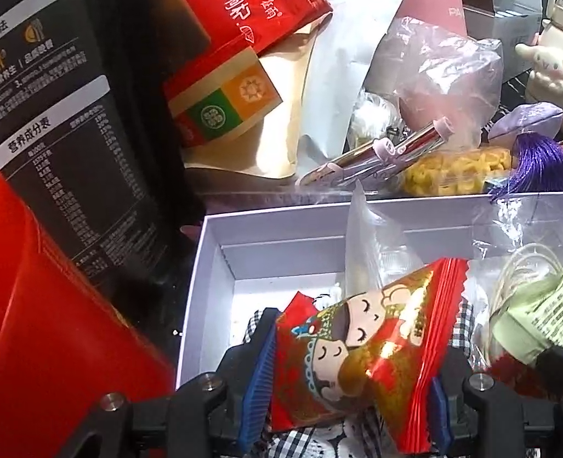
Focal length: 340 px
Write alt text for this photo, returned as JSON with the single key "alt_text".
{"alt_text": "A black gripper holds a shiny red and gold packet with cartoon faces above a white box, with bags and other items behind it."}
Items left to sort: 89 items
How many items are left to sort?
89 items
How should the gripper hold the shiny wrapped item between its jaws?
Grip it gently around the middle so the wrapper and its contents don't get crushed or torn.
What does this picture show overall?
A gripper is holding a small red and gold wrapped packet over an open pale box, surrounded by plastic bags, packaging and assorted small items.
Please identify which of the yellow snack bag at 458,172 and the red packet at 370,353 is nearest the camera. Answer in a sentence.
It's the red packet.
